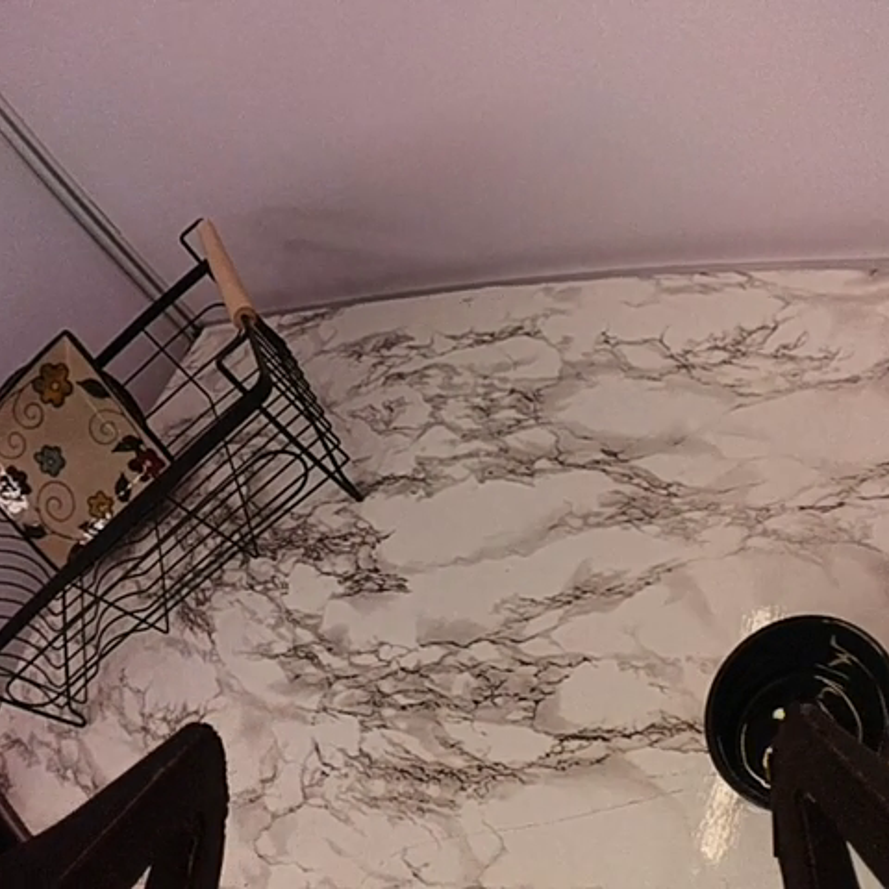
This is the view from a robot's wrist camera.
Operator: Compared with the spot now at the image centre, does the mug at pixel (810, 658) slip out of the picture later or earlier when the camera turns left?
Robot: earlier
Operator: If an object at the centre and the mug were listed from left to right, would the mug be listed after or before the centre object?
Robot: after
